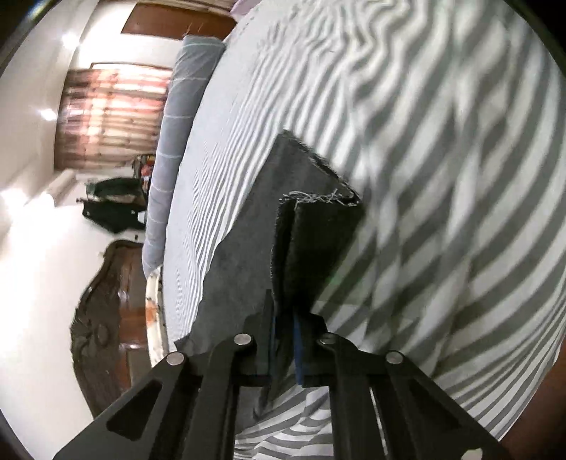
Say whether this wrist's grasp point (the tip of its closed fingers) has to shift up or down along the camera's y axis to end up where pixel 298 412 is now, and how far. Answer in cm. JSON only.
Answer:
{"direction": "down", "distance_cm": 7.9}

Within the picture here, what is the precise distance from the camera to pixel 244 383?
6.2 centimetres

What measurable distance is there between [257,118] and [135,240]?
95.50 inches

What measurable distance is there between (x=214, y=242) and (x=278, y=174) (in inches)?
4.99

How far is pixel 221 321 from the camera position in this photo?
0.197 m

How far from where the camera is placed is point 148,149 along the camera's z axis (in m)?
2.773

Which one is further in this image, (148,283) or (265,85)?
(148,283)

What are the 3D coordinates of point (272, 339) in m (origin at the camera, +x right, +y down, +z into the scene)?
(-0.003, 0.040, 0.080)

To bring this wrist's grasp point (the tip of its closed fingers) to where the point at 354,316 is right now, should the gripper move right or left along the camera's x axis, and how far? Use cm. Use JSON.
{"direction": "right", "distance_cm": 3.2}

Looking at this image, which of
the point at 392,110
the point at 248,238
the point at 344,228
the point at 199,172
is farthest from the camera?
the point at 199,172

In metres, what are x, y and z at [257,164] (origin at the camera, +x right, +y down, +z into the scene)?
(-0.018, -0.057, 0.159)

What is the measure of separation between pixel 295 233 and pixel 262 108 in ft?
0.459

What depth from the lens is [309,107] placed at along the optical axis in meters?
0.109

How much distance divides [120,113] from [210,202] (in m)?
3.564

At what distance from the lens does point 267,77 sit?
0.544 ft

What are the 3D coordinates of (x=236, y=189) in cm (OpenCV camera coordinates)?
(-3.9, -4.3, 18.8)

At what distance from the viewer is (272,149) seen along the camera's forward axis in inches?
5.56

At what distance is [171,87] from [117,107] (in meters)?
2.704

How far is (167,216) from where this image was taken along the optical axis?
1076mm

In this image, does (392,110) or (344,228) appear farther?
(344,228)

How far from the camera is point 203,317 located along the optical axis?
0.245 metres

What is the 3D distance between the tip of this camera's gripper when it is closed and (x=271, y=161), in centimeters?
9.0

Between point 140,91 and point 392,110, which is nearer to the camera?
point 392,110

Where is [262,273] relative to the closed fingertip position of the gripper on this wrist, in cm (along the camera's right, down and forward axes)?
(-1.3, -1.4, 1.1)

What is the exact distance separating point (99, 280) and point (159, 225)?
1.052m

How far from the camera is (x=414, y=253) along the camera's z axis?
64 millimetres

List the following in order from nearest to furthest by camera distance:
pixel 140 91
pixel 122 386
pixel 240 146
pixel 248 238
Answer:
1. pixel 248 238
2. pixel 240 146
3. pixel 122 386
4. pixel 140 91
